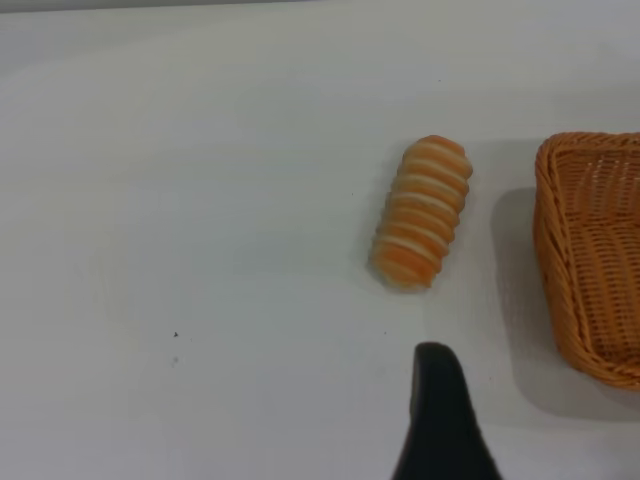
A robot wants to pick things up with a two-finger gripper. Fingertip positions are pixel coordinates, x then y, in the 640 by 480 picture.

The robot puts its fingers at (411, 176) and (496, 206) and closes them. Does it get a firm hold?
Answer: No

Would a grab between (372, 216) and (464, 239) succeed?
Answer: Yes

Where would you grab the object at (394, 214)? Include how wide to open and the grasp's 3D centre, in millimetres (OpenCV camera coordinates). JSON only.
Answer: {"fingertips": [[374, 198], [469, 229]], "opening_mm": 86, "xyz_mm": [83, -29, 533]}

